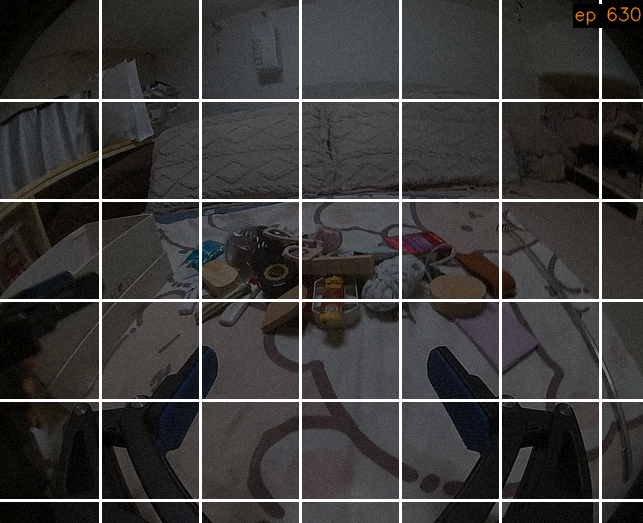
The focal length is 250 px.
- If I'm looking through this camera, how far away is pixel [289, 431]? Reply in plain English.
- Pixel [289, 431] is at a depth of 15.7 centimetres.
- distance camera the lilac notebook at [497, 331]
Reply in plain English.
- The photo places the lilac notebook at [497, 331] at a depth of 20.1 centimetres.
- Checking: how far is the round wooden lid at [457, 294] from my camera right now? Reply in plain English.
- The estimated depth of the round wooden lid at [457, 294] from the camera is 23.4 centimetres.
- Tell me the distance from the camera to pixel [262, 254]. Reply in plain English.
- The estimated depth of pixel [262, 254] from the camera is 30.9 centimetres.
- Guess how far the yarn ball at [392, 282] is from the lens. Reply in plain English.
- From the viewpoint of this photo, the yarn ball at [392, 282] is 24.4 centimetres away.
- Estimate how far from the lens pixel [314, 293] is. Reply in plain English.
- Looking through the camera, pixel [314, 293] is about 27.0 centimetres away.
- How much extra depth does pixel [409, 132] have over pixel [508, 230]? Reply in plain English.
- Measured from the camera, pixel [409, 132] sits behind pixel [508, 230] by 28.3 centimetres.
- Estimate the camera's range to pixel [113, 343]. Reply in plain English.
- Pixel [113, 343] lies at roughly 24.1 centimetres from the camera.
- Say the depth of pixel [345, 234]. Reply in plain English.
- Relative to the camera, pixel [345, 234] sits at a depth of 40.6 centimetres.
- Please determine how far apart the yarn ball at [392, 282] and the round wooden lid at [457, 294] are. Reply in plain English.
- Measured in 3D, the distance from the yarn ball at [392, 282] to the round wooden lid at [457, 294] is 7.3 centimetres.
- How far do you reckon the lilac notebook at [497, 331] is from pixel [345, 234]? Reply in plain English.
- In the real scene, the lilac notebook at [497, 331] and pixel [345, 234] are separated by 27.7 centimetres, point to point.
